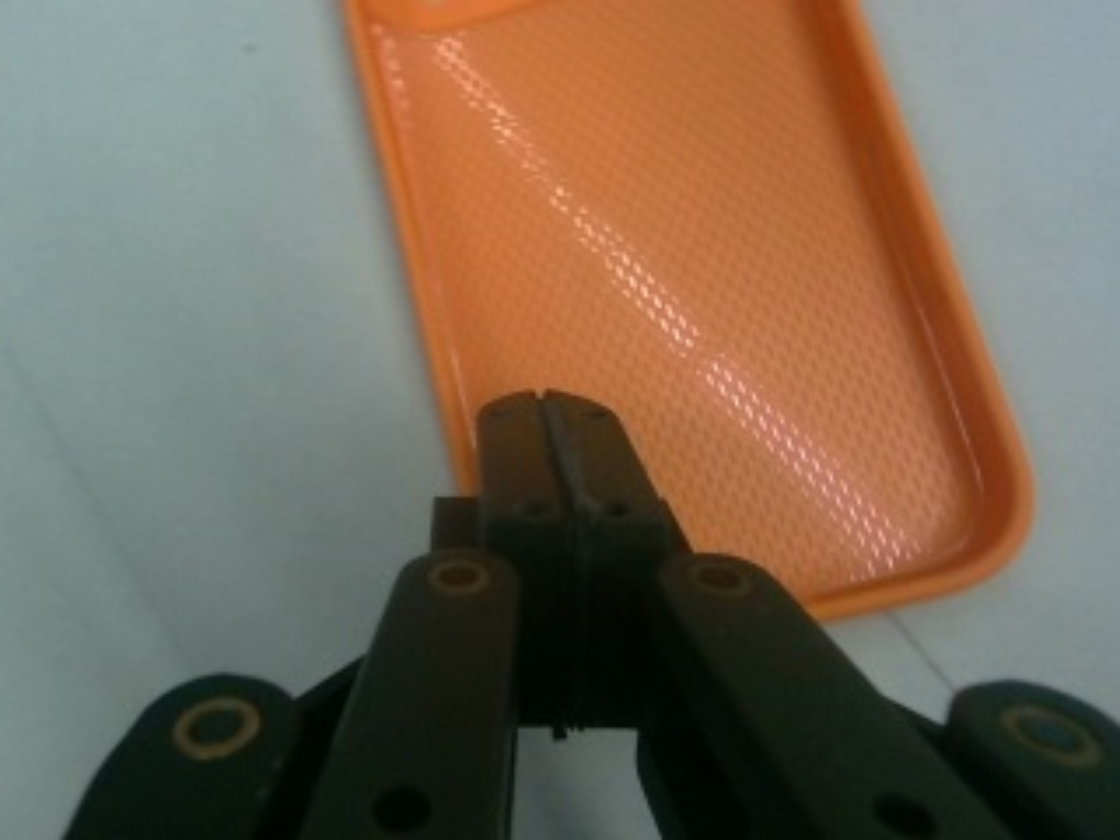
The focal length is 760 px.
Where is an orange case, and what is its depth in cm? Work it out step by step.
Location: (677, 243)
Endpoints: (429, 349), (936, 226)
Span in the image = √((936 − 429)² + (349 − 226)²) = 522 px
Actual span ≈ 8.0 cm
Depth = focal length × actual span ÷ span in the image = 760 × 8.0 ÷ 522 = 11.6 cm
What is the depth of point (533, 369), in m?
0.12
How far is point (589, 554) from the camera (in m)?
0.08
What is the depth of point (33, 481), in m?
0.13
